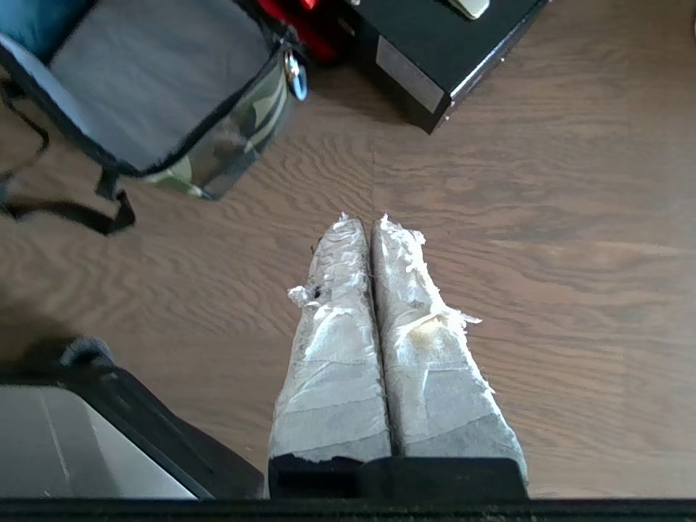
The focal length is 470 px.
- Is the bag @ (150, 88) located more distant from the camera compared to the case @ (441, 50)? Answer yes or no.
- yes
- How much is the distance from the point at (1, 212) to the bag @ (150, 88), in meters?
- 0.261 meters
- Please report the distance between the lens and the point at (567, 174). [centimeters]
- 60.2 centimeters
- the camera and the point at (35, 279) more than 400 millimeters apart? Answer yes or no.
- yes
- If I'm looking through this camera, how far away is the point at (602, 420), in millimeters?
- 597 millimeters
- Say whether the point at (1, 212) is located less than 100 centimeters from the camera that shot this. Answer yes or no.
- yes
